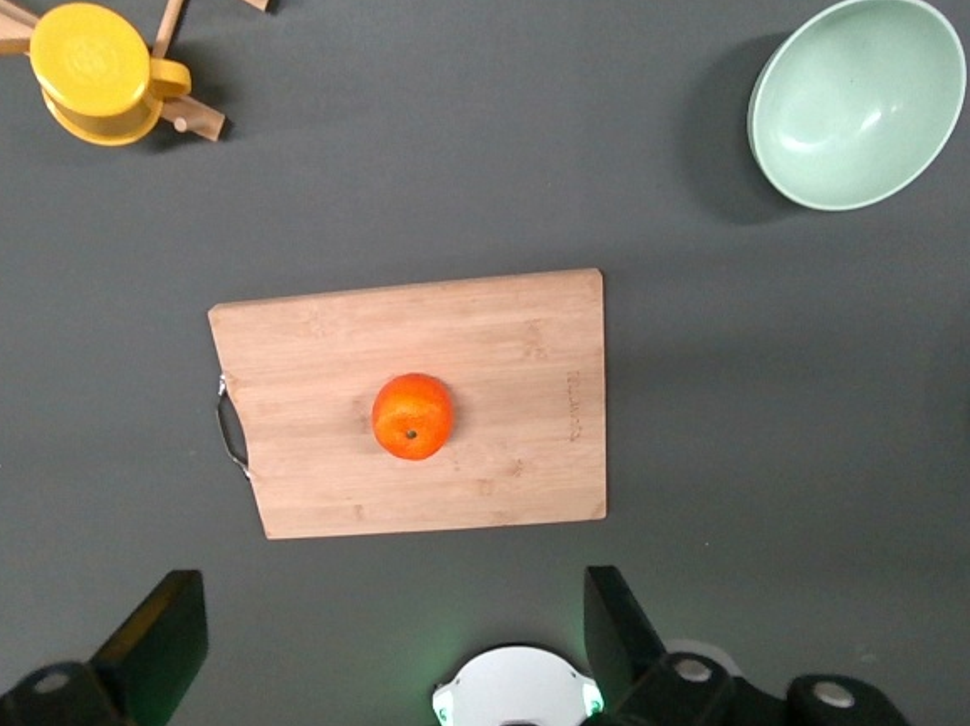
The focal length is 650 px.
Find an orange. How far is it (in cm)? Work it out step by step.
Pixel: (411, 416)
Endpoints: (411, 374), (411, 458)
Size in pixels = 458 - 374 = 84 px
Actual size: about 7.0 cm
Depth = focal length * actual size / size in pixels = 650 * 7.0 / 84 = 54.2 cm
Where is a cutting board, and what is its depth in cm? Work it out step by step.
Pixel: (512, 344)
Endpoints: (242, 423), (605, 393)
Size in pixels = sqrt((605 - 242)^2 + (423 - 393)^2) = 364 px
Actual size: about 32.5 cm
Depth = focal length * actual size / size in pixels = 650 * 32.5 / 364 = 58.0 cm
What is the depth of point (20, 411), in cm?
61.1
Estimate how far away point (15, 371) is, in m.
0.595
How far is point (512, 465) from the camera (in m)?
0.593
